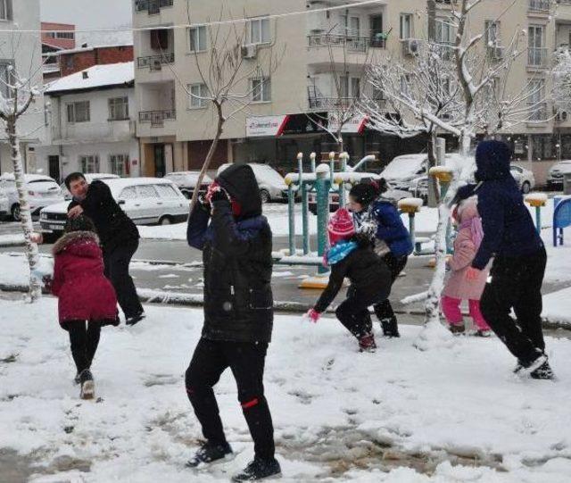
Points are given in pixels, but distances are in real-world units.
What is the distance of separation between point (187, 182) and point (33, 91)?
26.3m

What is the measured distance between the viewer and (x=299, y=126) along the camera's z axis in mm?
41625

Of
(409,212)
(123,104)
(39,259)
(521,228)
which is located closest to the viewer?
(521,228)

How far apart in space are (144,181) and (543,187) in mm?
27092

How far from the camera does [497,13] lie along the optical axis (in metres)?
47.2

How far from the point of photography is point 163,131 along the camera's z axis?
47500 mm

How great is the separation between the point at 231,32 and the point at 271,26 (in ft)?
7.09

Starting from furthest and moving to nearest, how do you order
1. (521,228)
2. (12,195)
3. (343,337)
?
(12,195) > (343,337) > (521,228)

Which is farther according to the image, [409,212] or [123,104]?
[123,104]

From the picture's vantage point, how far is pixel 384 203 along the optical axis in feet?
26.9

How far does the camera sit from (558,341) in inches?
316

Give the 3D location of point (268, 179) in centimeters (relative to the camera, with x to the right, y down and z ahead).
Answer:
(-61, -229, 3584)

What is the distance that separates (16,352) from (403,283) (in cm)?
563

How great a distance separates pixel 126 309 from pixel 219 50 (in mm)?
35778

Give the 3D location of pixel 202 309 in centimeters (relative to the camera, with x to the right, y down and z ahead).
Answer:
(-91, 74, 1055)

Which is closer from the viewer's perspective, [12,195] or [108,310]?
[108,310]

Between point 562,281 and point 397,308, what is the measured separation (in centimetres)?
274

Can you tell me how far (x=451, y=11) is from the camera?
9641 millimetres

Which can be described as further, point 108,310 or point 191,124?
point 191,124

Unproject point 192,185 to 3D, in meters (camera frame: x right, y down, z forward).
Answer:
(-3.59, -2.16, 37.03)

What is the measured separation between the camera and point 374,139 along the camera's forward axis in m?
42.9

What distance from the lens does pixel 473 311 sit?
840 cm

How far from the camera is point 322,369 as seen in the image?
7219mm
